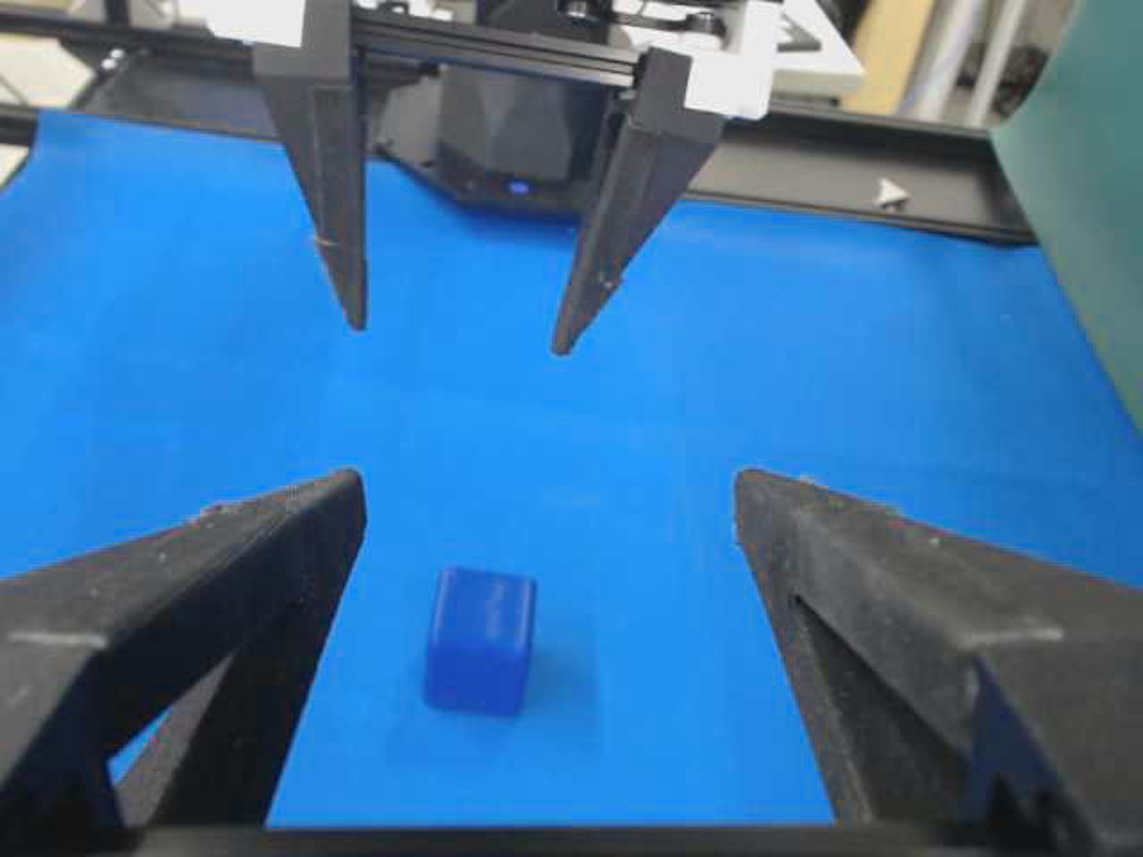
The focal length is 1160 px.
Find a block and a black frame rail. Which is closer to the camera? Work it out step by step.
Block: pixel (479, 641), depth ≈ 42.2 cm
Black frame rail: pixel (822, 175), depth ≈ 82.4 cm
Depths: 42.2 < 82.4
Closer to the camera: block
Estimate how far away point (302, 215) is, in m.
0.69
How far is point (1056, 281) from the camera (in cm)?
76.1
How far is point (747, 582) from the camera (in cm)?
52.5
